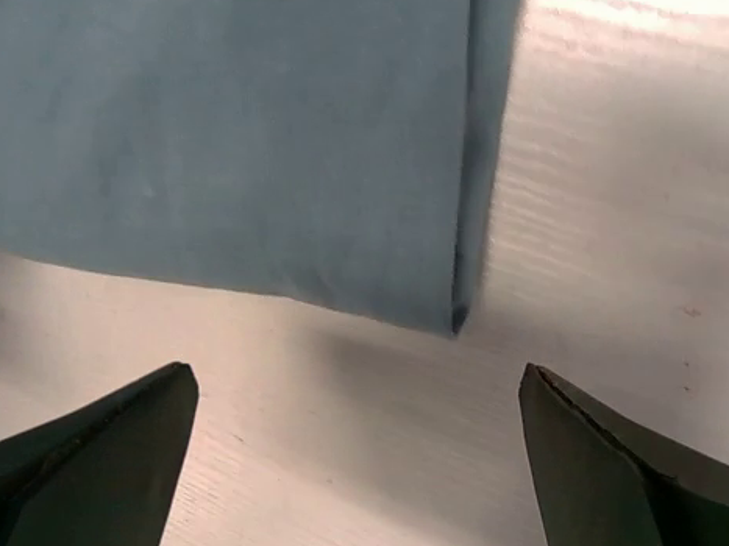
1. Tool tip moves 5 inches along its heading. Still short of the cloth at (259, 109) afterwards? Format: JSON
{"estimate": false}
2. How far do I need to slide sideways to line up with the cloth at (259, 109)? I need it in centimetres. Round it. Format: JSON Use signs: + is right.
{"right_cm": -3}
